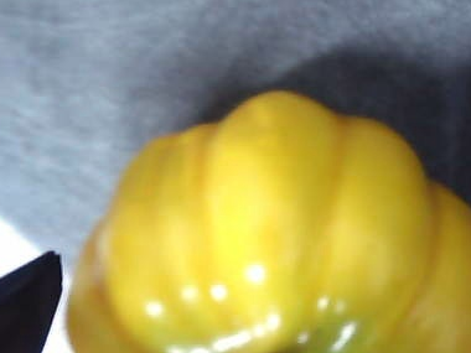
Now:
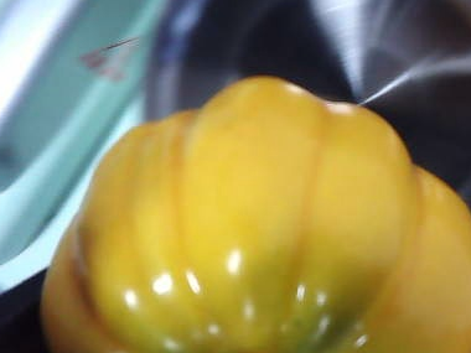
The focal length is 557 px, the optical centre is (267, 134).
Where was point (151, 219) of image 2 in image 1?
moved
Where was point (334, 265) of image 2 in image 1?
moved
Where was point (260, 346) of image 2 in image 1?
moved
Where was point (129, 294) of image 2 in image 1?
moved
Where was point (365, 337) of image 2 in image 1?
moved
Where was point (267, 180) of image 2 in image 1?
moved
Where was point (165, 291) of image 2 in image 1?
moved
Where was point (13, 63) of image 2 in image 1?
out of view
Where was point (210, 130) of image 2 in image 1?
moved
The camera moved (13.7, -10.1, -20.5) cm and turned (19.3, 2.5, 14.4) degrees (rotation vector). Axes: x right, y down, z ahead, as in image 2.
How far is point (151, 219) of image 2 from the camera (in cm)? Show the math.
Same point in image 1: it moved, so can't triangulate
Depth by eye: about 8.1 cm
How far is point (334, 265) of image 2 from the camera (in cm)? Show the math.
Same point in image 1: it moved, so can't triangulate
Depth by eye: about 7.7 cm
